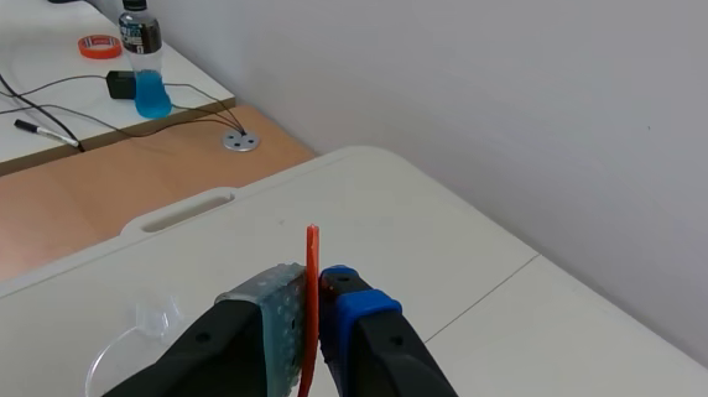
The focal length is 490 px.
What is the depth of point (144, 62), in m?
0.909
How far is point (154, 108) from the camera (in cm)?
96.7
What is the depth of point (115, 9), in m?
1.303
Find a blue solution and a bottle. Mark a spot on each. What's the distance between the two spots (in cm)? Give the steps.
Blue solution: pixel (151, 102), depth ≈ 96.2 cm
Bottle: pixel (140, 34), depth ≈ 85.2 cm
Gap across the image ≈ 8.8 cm
Depth gap = 96.2 - 85.2 = 11.0 cm
Total distance = √(gap across the image² + depth gap²) = √(8.8² + 11.0²) = 14.1 cm
